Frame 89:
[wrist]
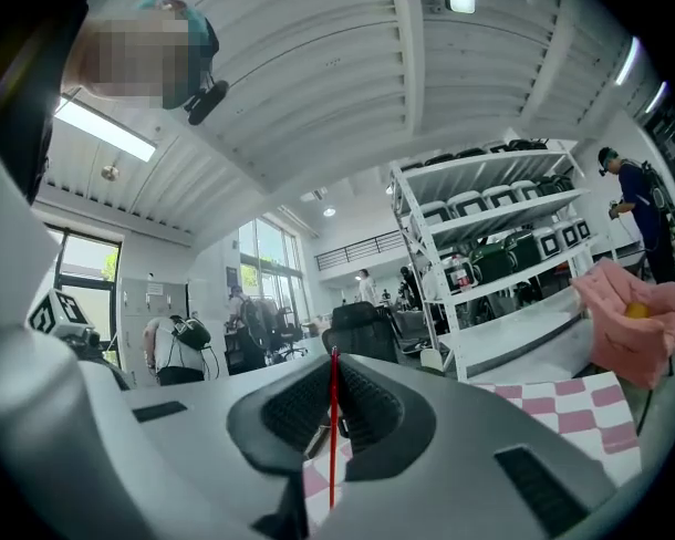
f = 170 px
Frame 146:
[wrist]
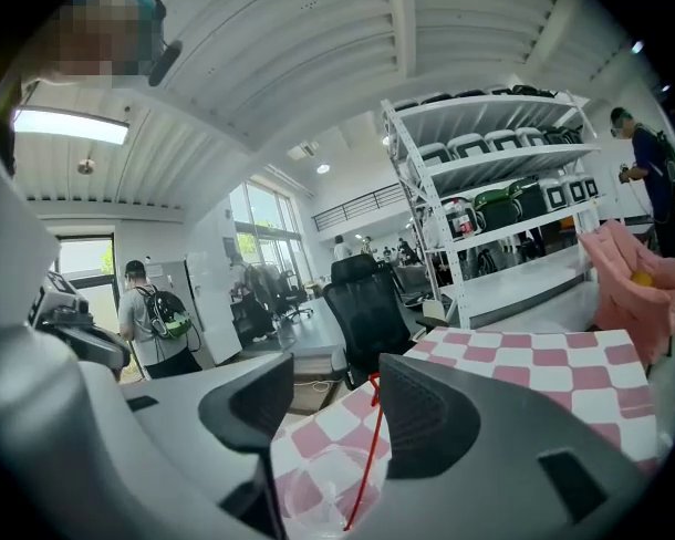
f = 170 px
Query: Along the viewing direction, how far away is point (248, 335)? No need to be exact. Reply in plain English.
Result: From the look of it, point (248, 335) is 286cm from the camera.
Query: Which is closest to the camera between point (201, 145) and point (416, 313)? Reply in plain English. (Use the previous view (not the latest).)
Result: Looking at point (201, 145) and point (416, 313), the camera sits closer to point (201, 145).
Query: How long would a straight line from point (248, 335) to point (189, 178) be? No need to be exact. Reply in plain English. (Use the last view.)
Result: The actual distance between point (248, 335) and point (189, 178) is close to 285cm.
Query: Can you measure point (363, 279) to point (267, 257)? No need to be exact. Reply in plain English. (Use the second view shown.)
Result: As the crow flies, point (363, 279) to point (267, 257) is 452cm.
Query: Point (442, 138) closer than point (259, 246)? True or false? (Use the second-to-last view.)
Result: True
